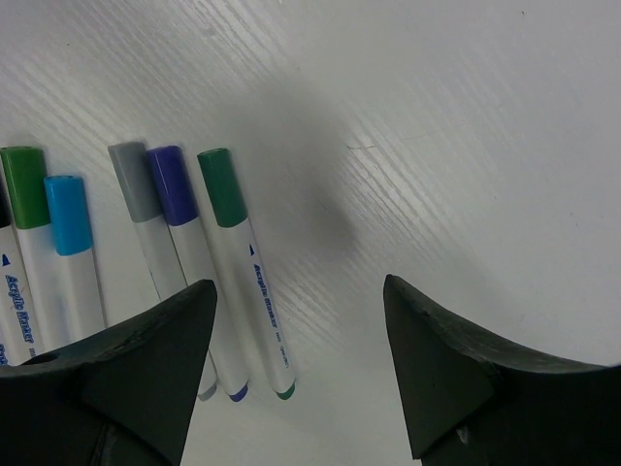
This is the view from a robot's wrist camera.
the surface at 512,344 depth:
8.3 cm
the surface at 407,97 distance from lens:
15.5 cm
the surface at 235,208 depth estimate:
15.7 cm
